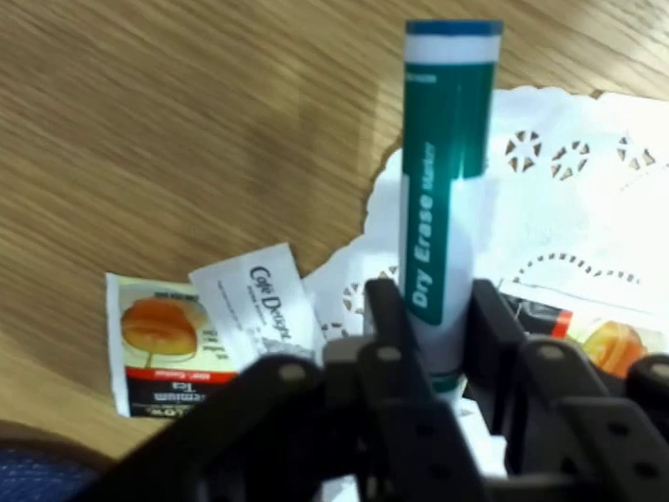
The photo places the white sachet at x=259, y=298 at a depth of 9.9 in.
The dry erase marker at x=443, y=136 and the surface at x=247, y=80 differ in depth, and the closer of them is the dry erase marker at x=443, y=136.
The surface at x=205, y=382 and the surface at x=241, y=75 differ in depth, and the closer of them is the surface at x=241, y=75.
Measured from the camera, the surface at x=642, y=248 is 9.4 in away.
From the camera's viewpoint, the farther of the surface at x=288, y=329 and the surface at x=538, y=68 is the surface at x=288, y=329.
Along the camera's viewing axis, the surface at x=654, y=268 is 9.5 in out.
